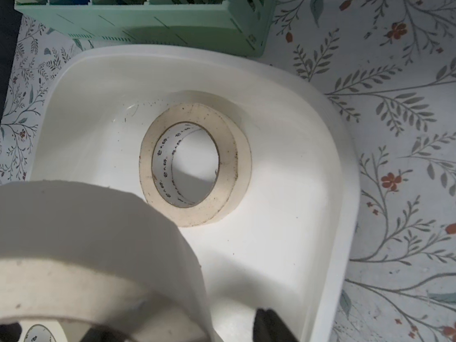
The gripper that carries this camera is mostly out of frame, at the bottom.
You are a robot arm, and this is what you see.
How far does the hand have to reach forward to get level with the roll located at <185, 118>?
21.0 cm
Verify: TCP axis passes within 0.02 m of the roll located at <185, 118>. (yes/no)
Yes
